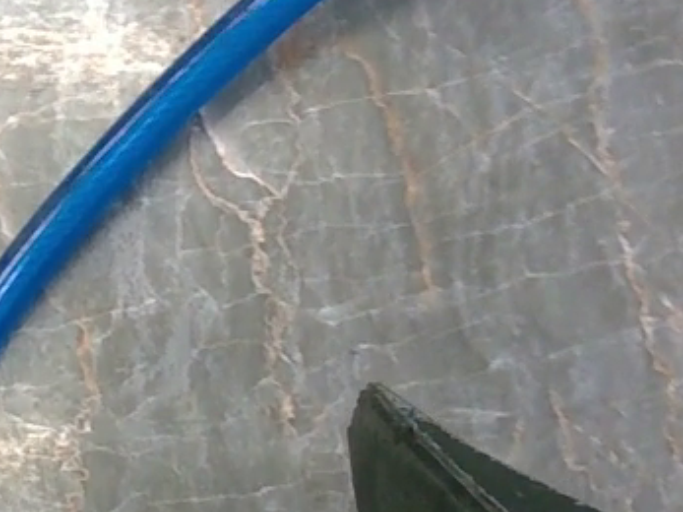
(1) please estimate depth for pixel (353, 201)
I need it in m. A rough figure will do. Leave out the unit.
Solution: 0.21
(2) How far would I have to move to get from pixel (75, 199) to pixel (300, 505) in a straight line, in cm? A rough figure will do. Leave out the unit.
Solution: 9
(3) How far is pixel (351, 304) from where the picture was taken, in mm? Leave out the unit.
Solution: 209
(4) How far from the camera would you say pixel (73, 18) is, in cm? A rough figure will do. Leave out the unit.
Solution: 20
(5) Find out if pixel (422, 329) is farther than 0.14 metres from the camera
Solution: Yes
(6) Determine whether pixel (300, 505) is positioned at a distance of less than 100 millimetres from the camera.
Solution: No
